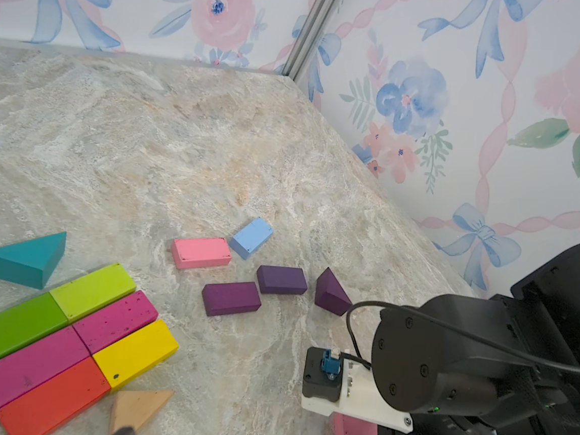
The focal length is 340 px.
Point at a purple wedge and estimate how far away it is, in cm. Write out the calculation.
Location: (331, 292)
Opposite edges: (317, 278), (341, 315)
Span in pixels = √((341 − 317)² + (315 − 278)²) = 44 px
Real span ≈ 5.5 cm
Depth = focal length × real span ÷ span in pixels = 340 × 5.5 ÷ 44 = 42.5 cm
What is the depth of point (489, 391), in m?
0.192
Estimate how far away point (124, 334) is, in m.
0.286
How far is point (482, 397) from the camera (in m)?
0.191
